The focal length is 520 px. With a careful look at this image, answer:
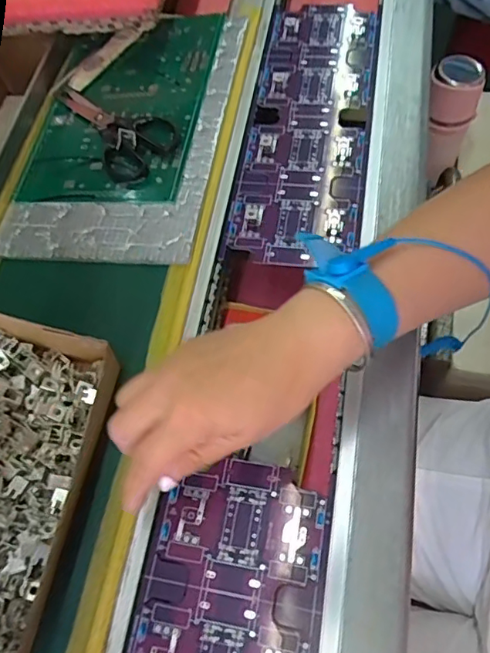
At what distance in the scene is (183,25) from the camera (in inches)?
21.37

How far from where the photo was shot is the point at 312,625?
30.4cm

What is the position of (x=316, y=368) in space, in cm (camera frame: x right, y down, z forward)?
(3.7, 2.2, 27.2)

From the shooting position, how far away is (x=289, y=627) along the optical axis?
30.5cm

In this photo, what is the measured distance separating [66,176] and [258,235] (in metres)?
0.18

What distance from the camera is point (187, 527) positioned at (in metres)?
0.34

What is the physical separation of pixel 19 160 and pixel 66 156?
0.05 m

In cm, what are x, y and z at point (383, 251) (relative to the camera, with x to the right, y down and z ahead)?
(7.7, -4.2, 29.3)

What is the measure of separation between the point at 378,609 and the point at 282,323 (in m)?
0.17

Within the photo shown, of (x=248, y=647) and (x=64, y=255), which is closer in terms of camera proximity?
(x=248, y=647)

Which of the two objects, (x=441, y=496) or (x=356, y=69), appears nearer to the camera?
(x=441, y=496)

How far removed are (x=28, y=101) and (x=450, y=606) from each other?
64.3 centimetres

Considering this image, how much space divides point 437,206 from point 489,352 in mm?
293

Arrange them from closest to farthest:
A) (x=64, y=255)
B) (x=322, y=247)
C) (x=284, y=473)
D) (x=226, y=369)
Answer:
(x=226, y=369) < (x=322, y=247) < (x=284, y=473) < (x=64, y=255)

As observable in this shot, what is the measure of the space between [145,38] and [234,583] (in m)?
0.52

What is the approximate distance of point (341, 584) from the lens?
30.4 centimetres

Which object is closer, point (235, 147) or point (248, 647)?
point (248, 647)

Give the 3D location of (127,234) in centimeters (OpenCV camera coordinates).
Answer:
(-9.6, -7.5, 43.2)

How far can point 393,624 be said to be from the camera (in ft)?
0.94

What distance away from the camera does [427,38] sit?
51.4 cm

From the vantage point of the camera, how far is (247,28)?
1.753 ft

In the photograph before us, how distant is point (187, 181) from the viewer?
451 millimetres

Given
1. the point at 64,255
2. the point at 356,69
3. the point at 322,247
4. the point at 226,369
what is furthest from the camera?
the point at 356,69
